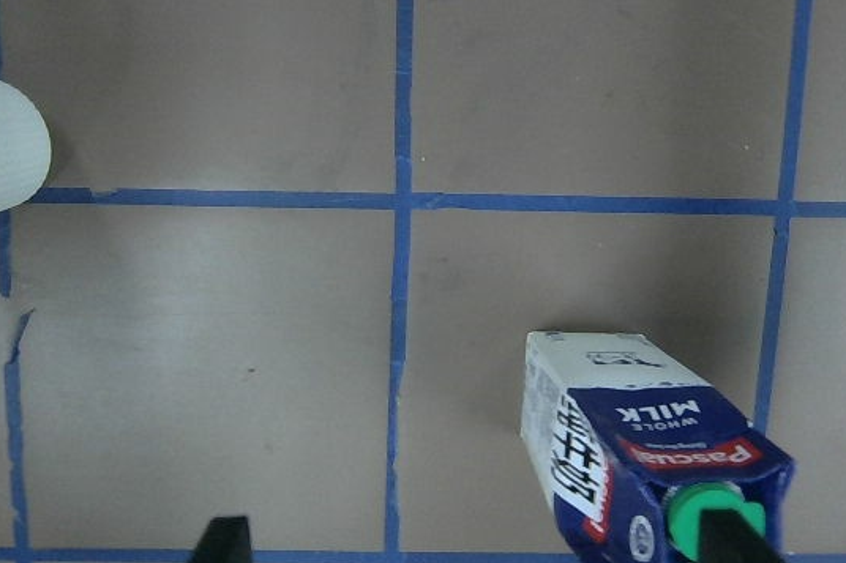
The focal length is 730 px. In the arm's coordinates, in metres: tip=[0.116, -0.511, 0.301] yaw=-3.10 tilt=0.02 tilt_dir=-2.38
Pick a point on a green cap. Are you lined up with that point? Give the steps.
Green cap: at (712, 495)
Where the gripper would land: (427, 309)
Gap right in the image ~ 0.103 m
Gap up in the image ~ -0.044 m
Image right, in the arm's axes = (cos(yaw), sin(yaw)) = (cos(-3.10), sin(-3.10)) = (-0.999, -0.042)
Image up, in the arm's axes = (-sin(yaw), cos(yaw)) = (0.042, -0.999)
Move = gap right * image right + gap up * image up = 0.103 * (-0.999, -0.042) + (-0.044) * (0.042, -0.999) = (-0.105, 0.040) m
Goal = tip + move = (0.116, -0.511) + (-0.105, 0.040) = (0.011, -0.471) m
Length of the move = sqrt((-0.105)**2 + 0.040**2) = 0.112 m
Lined up (within 0.02 m)? 0.112 >= 0.02, so no
